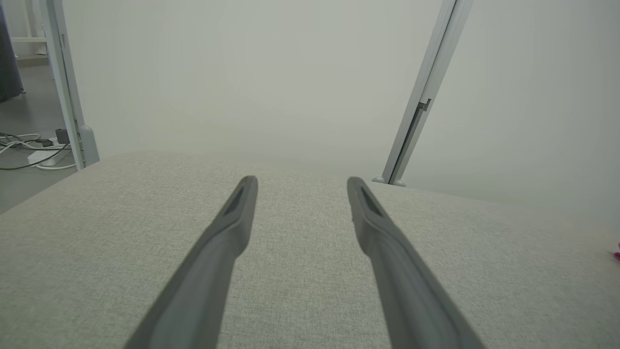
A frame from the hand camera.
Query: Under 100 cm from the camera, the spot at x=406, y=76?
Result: yep
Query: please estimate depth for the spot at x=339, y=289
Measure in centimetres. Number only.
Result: 22.9
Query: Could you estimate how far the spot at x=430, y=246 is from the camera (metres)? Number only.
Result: 0.303
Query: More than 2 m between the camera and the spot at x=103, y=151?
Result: nope
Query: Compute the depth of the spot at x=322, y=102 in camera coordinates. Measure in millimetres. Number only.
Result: 687
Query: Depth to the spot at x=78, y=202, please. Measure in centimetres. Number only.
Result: 29.0
